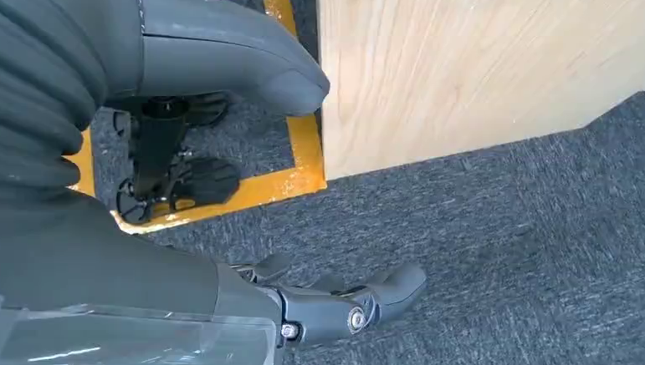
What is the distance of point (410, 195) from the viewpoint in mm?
740

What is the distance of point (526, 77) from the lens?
0.497m

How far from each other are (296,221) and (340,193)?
0.106 meters

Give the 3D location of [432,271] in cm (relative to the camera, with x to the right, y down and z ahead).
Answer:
(21.5, 17.3, 69.9)

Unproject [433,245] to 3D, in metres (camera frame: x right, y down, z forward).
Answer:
(0.221, 0.125, 0.713)

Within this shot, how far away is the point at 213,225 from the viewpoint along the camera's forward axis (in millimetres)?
739

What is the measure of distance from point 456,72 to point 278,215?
43.9 cm

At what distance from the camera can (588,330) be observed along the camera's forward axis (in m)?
0.659

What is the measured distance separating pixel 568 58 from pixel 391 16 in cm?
29.8

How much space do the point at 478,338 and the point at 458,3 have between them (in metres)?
0.589

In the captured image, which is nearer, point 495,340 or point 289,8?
point 495,340

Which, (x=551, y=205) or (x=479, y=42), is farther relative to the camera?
(x=551, y=205)

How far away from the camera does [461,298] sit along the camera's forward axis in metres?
0.684

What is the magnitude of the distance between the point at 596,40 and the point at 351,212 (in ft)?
1.547

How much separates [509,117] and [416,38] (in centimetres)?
35.0

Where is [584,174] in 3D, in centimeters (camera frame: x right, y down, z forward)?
(54.8, -1.6, 74.2)

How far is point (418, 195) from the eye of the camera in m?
0.740

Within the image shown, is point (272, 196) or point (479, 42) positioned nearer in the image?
point (479, 42)

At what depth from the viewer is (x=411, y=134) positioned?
0.612m

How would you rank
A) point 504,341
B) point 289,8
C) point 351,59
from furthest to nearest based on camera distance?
point 289,8 > point 504,341 > point 351,59

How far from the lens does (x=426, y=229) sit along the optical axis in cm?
72.1

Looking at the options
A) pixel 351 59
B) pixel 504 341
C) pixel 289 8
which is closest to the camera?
pixel 351 59

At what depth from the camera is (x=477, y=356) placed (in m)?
0.656
